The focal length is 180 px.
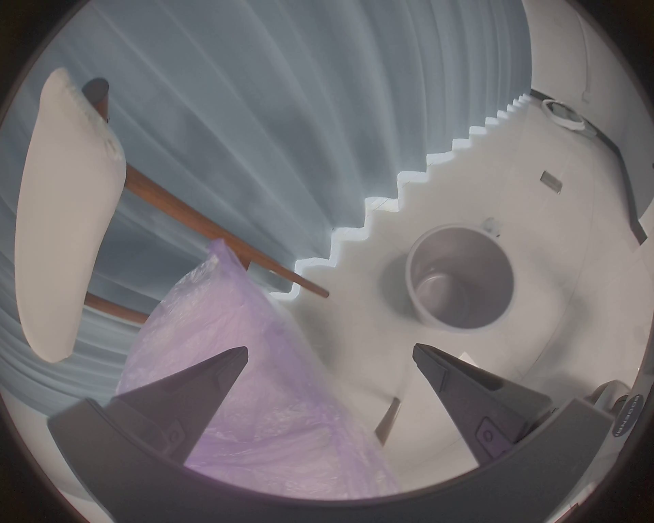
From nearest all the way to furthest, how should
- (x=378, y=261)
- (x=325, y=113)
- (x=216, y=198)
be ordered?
1. (x=325, y=113)
2. (x=216, y=198)
3. (x=378, y=261)

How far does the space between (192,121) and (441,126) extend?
88.3 cm

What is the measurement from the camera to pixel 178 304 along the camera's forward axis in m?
0.190

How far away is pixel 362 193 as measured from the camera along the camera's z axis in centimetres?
67.5

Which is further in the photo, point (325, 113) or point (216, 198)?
point (216, 198)

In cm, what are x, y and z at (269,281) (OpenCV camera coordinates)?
(-20.3, 7.3, 61.4)

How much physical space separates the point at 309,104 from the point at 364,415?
82.3 cm

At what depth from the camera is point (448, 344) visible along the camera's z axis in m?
0.422

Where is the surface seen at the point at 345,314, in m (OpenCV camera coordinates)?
(0.070, 0.187, 0.603)

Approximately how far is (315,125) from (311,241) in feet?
1.141

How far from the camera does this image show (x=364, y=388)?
1.533ft

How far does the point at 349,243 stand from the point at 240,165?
506 millimetres

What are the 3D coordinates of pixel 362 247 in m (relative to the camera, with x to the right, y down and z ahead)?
(0.144, -0.057, 0.690)

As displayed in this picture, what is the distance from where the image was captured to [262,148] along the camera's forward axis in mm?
361

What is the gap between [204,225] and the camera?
0.813ft

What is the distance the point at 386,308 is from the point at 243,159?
57.1 centimetres

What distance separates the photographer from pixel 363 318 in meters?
0.570

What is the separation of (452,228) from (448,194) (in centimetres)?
42.7

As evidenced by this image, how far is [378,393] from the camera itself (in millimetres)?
444

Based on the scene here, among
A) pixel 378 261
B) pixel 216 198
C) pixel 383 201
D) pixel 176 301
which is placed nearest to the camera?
pixel 176 301

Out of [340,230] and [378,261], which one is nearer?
[378,261]

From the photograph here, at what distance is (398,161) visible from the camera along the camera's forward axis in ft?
2.213
